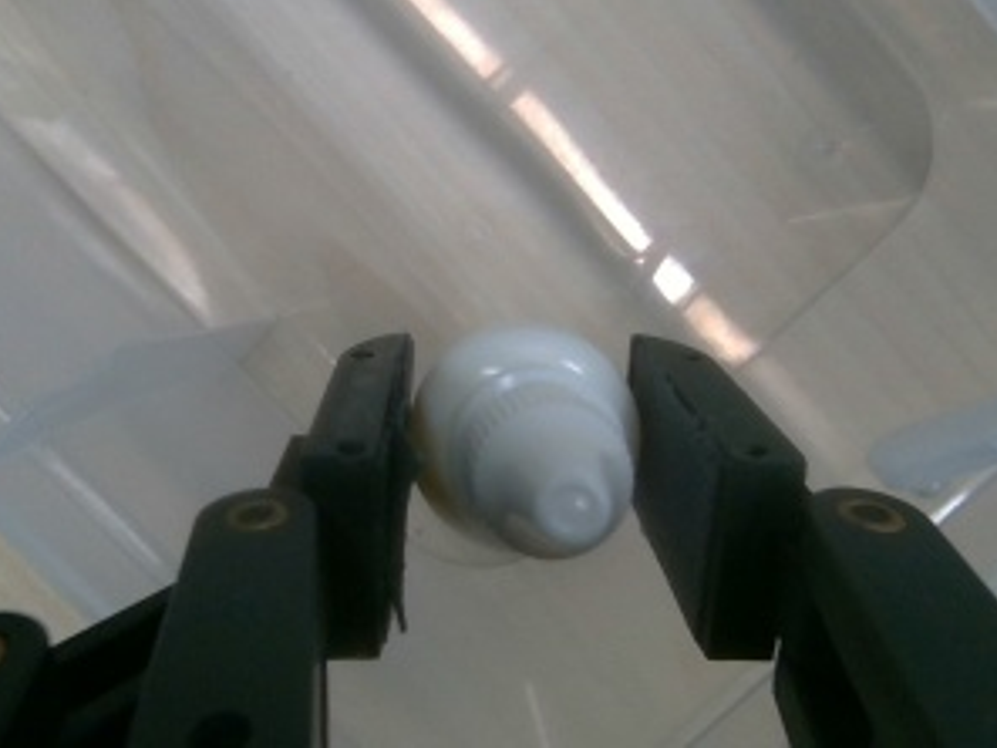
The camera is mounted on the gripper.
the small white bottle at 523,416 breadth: 1.0 in
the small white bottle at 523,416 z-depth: 3.2 in
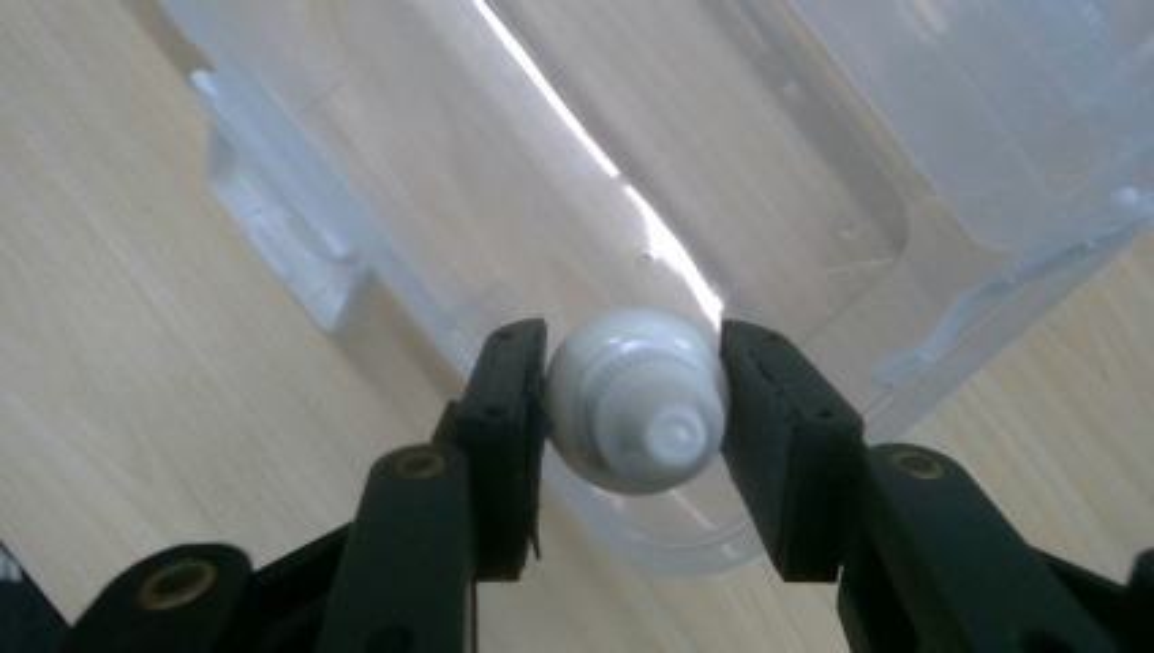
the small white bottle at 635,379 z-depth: 3.2 in
